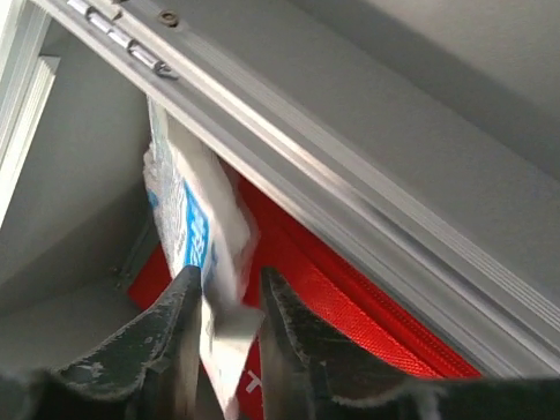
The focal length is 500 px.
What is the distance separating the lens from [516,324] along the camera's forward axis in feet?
0.28

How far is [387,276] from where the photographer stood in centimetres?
9.5

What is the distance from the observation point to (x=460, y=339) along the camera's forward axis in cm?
9.1

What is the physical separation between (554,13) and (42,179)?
0.15 metres

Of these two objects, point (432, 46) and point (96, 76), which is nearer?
point (432, 46)

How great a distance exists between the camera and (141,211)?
252mm

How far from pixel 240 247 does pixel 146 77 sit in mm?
54

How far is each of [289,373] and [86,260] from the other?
0.580 feet

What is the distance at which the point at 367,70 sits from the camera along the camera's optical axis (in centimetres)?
11.4

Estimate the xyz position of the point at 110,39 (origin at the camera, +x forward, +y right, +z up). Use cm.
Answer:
(11.4, -4.0, 4.0)

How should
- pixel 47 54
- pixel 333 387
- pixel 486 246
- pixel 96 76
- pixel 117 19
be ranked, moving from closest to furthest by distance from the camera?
pixel 333 387 < pixel 486 246 < pixel 117 19 < pixel 47 54 < pixel 96 76

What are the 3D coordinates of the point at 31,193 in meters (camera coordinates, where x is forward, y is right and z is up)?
(0.167, -0.087, 0.006)

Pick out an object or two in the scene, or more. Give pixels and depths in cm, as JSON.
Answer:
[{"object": "red pouch", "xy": [343, 309], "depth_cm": 18.0}]

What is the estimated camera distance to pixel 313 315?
10.2cm

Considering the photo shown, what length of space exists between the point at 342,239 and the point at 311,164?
0.052 ft

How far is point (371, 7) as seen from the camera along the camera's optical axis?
0.11 m

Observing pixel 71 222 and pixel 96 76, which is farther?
pixel 71 222

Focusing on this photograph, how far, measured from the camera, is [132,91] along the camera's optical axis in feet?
0.60
